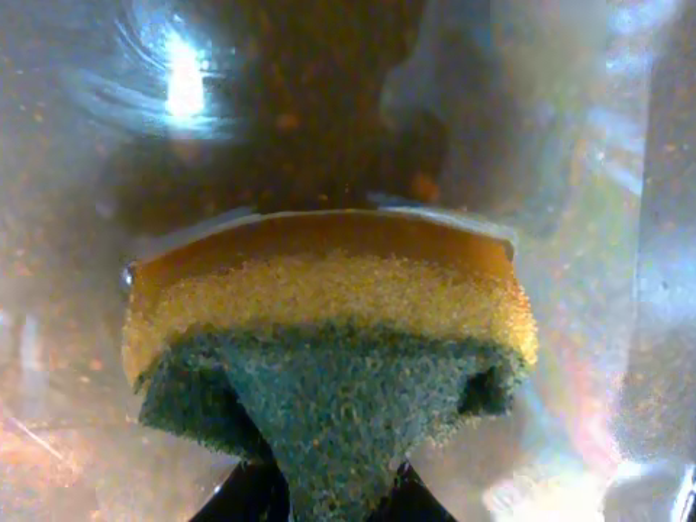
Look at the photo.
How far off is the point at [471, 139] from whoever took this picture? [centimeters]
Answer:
6.9
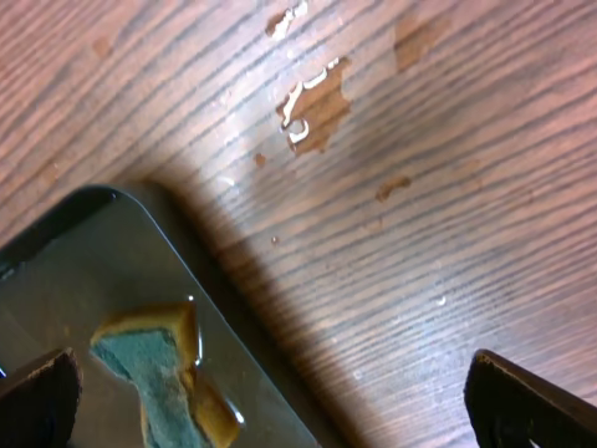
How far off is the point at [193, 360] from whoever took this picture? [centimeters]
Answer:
21.8
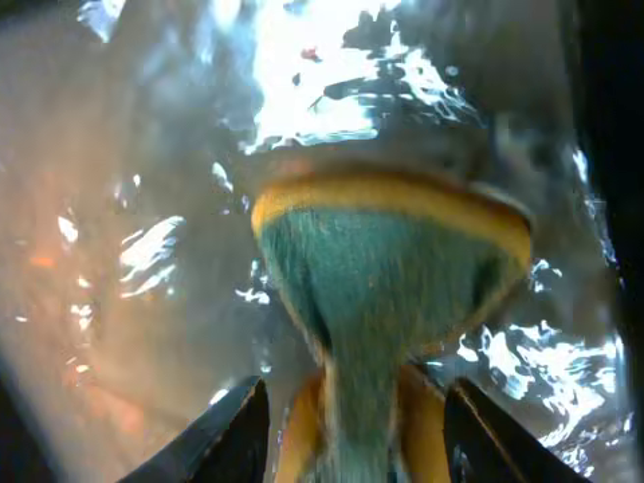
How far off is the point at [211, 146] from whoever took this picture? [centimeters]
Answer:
10.4
